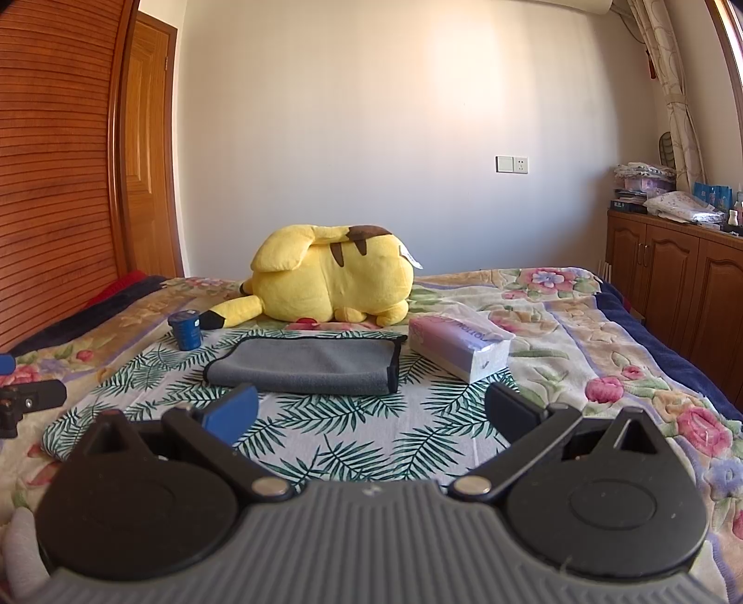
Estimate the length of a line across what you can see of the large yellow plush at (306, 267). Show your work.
True size ≈ 21.6 cm
Opposite edges: (306, 224), (308, 317)
Apparent size = sqrt((308 - 306)^2 + (317 - 224)^2) = 93 px
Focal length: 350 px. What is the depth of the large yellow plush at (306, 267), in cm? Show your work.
Depth = focal length * true size / apparent size = 350 * 21.6 / 93 = 81.3 cm
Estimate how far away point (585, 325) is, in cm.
68.6
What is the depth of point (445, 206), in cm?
166.9
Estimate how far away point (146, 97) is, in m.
1.369
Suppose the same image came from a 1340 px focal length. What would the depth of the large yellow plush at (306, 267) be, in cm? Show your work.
Depth = focal length * true size / apparent size = 1340 * 21.6 / 93 = 311.2 cm
